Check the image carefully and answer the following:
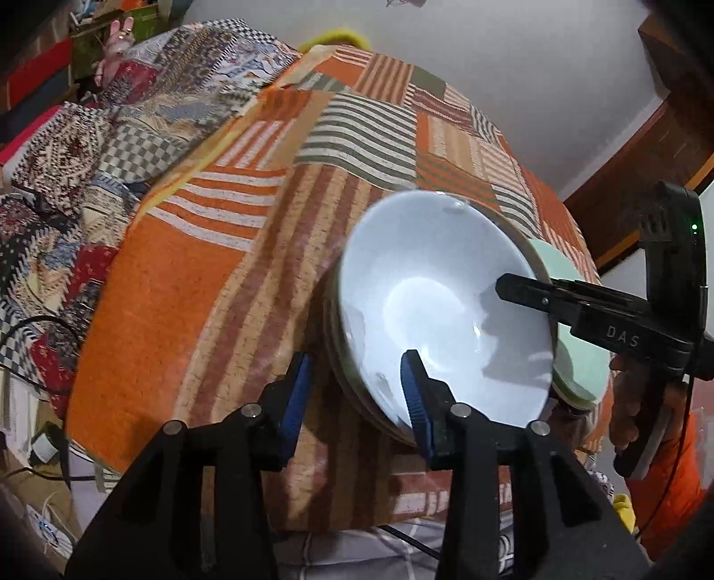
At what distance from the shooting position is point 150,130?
0.30 meters

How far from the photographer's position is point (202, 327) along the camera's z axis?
0.458ft

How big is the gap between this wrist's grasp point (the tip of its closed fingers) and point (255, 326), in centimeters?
6.2

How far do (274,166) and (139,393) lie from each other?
22.2cm

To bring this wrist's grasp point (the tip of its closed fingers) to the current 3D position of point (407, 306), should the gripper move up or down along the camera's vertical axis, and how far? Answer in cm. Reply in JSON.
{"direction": "up", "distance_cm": 2.4}

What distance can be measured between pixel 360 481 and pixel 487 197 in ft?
1.06

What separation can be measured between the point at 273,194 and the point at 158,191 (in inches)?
4.70

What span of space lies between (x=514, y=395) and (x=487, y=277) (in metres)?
0.08

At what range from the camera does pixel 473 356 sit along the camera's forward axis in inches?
6.33

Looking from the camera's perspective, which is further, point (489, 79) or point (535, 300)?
point (489, 79)

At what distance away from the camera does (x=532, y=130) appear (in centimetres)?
139.2

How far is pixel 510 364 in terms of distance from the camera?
15.1 centimetres

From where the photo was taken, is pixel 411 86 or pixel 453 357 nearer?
pixel 453 357

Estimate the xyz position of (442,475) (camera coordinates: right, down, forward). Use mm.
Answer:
(50, 110, 128)

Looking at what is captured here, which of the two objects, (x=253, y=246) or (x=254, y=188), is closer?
(x=253, y=246)

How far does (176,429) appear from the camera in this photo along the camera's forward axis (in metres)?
0.06

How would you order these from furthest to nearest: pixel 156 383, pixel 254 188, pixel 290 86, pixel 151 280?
pixel 290 86
pixel 254 188
pixel 151 280
pixel 156 383

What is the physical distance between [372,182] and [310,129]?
10.4 cm

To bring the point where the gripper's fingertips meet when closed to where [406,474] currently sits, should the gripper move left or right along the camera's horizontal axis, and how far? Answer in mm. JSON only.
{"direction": "right", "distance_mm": 28}

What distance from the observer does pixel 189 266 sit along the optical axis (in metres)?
0.16

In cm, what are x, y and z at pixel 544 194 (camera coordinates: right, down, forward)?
(34.9, -17.6, 40.7)

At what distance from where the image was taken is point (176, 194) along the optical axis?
19.5 cm

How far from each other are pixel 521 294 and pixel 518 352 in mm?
38

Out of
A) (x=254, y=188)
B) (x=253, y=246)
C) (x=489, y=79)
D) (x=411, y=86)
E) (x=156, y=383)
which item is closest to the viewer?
(x=156, y=383)

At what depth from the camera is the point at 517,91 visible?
1.15m

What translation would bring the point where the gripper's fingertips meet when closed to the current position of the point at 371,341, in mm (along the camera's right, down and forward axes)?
(7, -7, 9)

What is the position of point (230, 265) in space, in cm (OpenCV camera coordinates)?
(-8.6, -1.5, 17.0)
